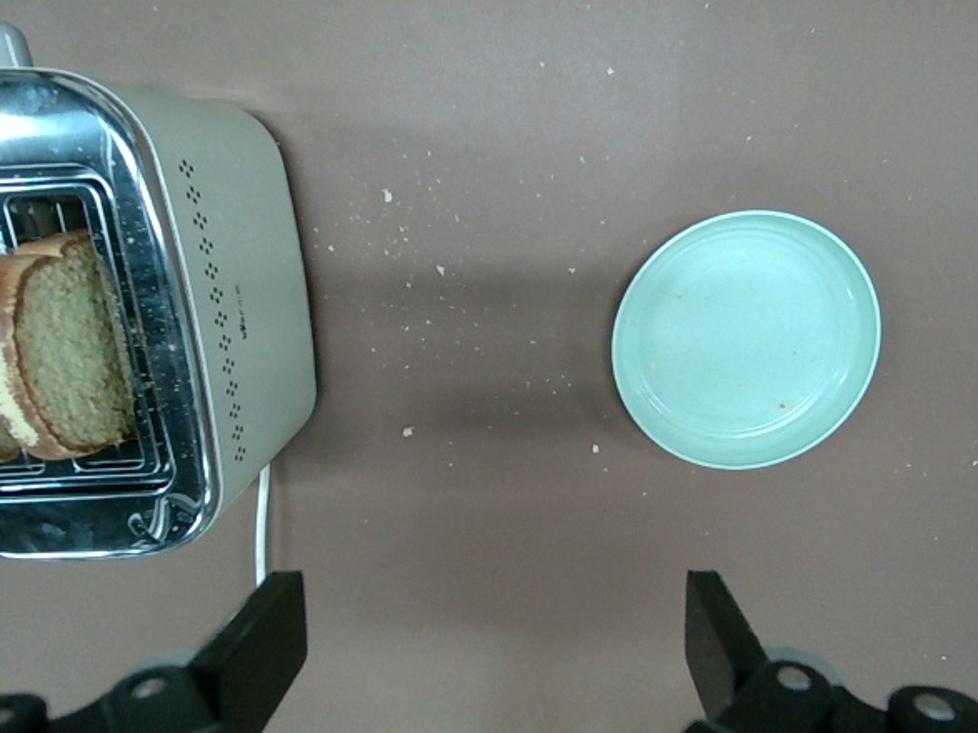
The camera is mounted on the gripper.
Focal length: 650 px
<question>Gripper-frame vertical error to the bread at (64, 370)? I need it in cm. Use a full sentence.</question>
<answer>For the arm to point straight at the bread at (64, 370), its up/down shift in gripper coordinates is 3.7 centimetres up.</answer>
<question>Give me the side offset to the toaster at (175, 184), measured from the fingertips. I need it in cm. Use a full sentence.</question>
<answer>The lateral move that lines the hand up with the toaster at (175, 184) is 16.8 centimetres left.</answer>
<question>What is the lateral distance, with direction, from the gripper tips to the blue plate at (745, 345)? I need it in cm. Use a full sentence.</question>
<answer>I need to move sideways to line up with the blue plate at (745, 345), and the move is 16.9 centimetres right.</answer>
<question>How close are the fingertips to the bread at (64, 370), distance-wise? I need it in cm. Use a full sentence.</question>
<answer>The straight-line distance between the gripper tips and the bread at (64, 370) is 25.2 centimetres.</answer>
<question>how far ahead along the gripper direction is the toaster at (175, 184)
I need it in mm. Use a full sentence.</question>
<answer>Along the tool axis, the toaster at (175, 184) sits beyond the tool tip by 161 millimetres.</answer>
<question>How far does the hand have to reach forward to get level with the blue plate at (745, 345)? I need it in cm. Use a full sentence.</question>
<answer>The axial distance from the jaws to the blue plate at (745, 345) is 33.5 centimetres.</answer>
